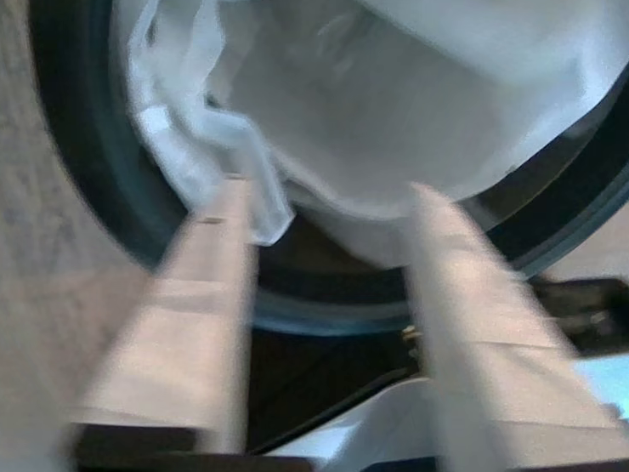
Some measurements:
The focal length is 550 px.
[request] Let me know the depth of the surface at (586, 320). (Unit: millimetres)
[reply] 425 millimetres
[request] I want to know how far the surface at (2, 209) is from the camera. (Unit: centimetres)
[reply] 50.6 centimetres
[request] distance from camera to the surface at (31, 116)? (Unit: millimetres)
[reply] 477 millimetres
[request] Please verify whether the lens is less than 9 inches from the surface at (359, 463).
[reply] No
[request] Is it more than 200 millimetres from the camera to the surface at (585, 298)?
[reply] Yes
